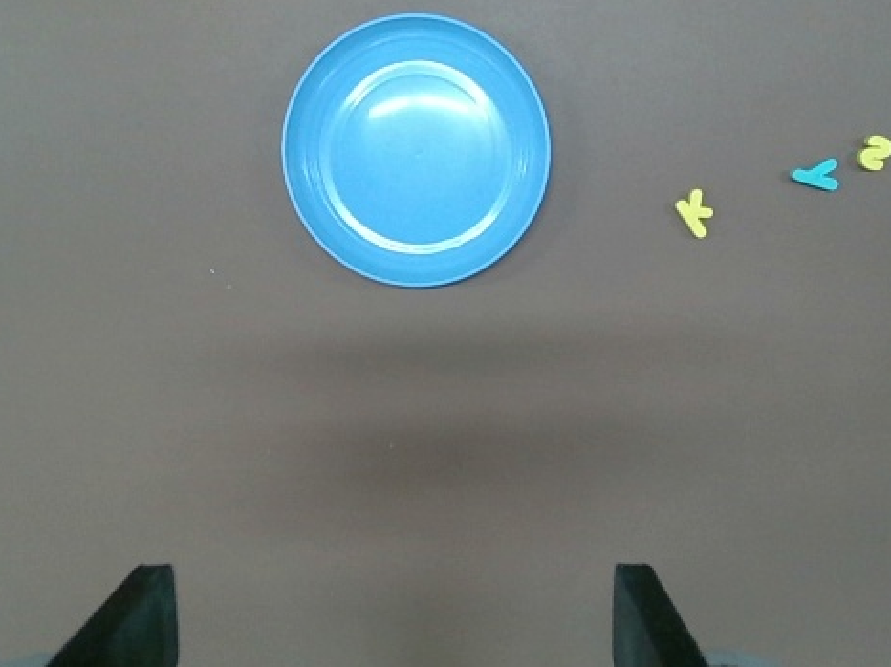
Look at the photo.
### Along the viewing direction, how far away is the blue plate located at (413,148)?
56.0 centimetres

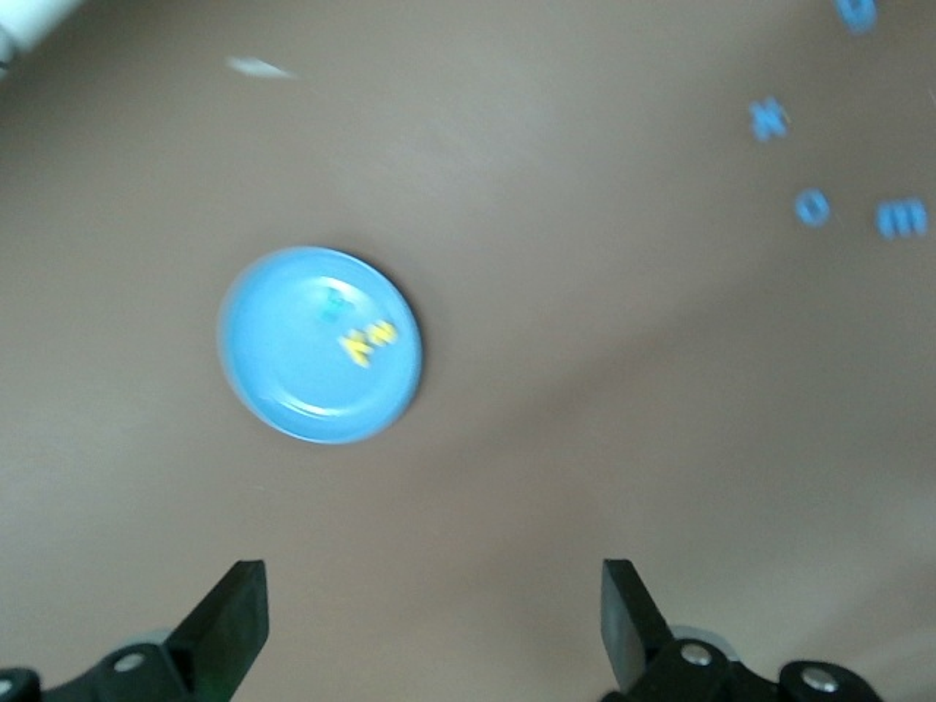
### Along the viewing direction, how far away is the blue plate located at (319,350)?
57.7 centimetres

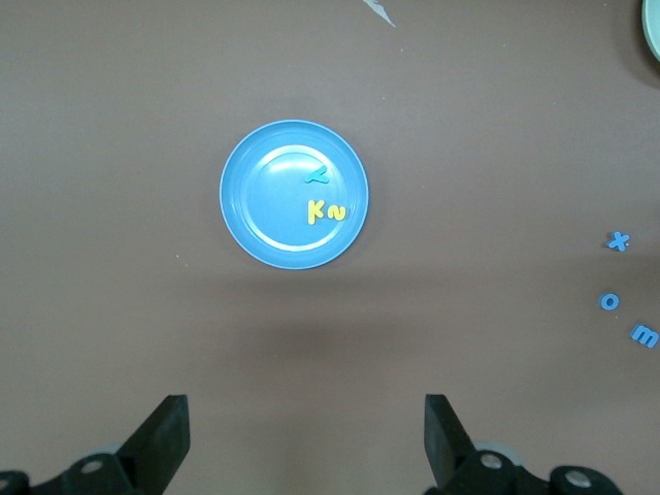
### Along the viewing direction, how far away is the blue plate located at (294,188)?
54.6 centimetres

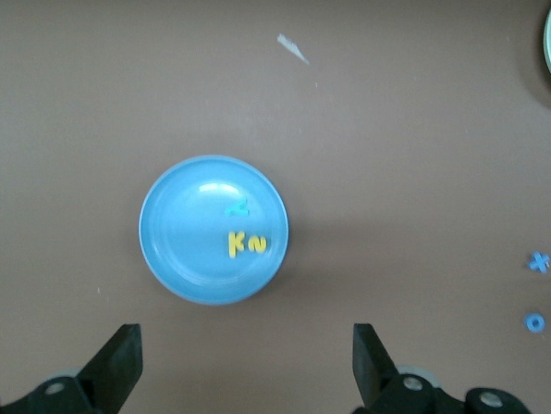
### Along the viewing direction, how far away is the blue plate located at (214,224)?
49.2 centimetres

